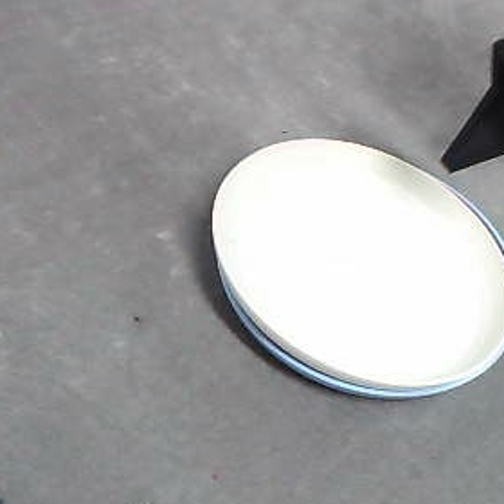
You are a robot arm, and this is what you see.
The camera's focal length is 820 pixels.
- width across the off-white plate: 20 centimeters
